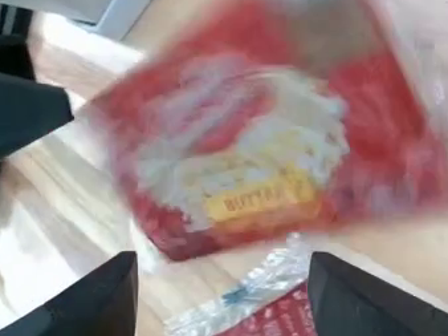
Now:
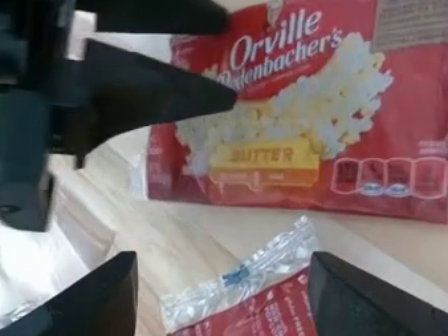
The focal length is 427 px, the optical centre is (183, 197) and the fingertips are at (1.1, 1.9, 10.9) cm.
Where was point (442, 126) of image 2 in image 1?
[417, 138]
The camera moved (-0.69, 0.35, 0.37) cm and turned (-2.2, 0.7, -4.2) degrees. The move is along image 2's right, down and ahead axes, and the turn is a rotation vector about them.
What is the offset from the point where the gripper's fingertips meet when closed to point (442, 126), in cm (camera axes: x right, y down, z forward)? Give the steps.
Match in image 1: (417, 138)
Lens distortion: small
With the camera's turn undone = (417, 138) rotated by (2.2, -0.7, 4.2) degrees = (416, 139)
Shift in x = 416 - 442 = -26 px
Pixels from centre = 416 - 183 = 233 px
Depth = (focal length × move right - pixels from centre × move ahead) / shift = (427 × (-0.69) - 233 × 0.37) / (-26) = (-294.63 - 86.21) / (-26) = -380.84 / (-26) = 14.6 cm
Right of the camera = (x - centre x) × depth / focal length = (442 - 183) × 14.6 / 427 = 8.9 cm
Down from the camera = (y - centre y) × depth / focal length = (126 - 197) × 14.6 / 427 = -2.4 cm
Offset = (right, down, depth) - fingertips = (8.9, -2.4, 14.6) - (1.1, 1.9, 10.9) = (7.8, -4.3, 3.7) cm
Would the fingertips close on that exact spot? no
